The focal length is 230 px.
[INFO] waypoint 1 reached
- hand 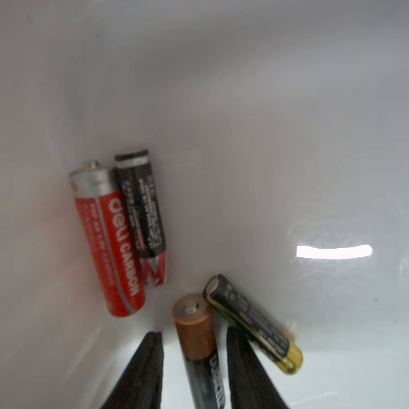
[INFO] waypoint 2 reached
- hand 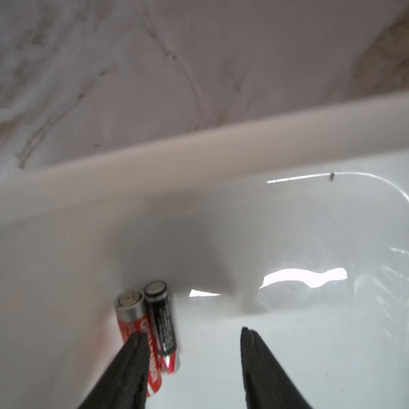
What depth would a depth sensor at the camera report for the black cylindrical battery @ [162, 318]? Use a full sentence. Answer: Judging by eye, the black cylindrical battery @ [162, 318] is 10.4 cm from the camera.
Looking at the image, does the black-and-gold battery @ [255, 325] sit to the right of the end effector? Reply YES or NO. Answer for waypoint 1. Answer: YES
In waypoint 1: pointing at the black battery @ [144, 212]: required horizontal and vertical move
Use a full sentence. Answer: In the wrist camera view, aligning the jaws with the black battery @ [144, 212] takes a move of 1.6 cm to the left and 5.6 cm up.
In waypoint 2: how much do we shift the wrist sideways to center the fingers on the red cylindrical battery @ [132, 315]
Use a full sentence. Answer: The arm's lateral step to align the jaws with the red cylindrical battery @ [132, 315] is 2.8 cm to the left.
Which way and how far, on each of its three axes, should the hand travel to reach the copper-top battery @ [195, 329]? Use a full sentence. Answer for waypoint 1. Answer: For the tool tip to get to the copper-top battery @ [195, 329], move it 0.0 cm to the left, 2.0 cm up and 0.9 cm back.
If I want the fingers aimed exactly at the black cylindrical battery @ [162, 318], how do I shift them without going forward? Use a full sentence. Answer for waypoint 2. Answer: Before approaching the black cylindrical battery @ [162, 318], the arm must first move 1.5 cm to the left and 0.1 cm up.
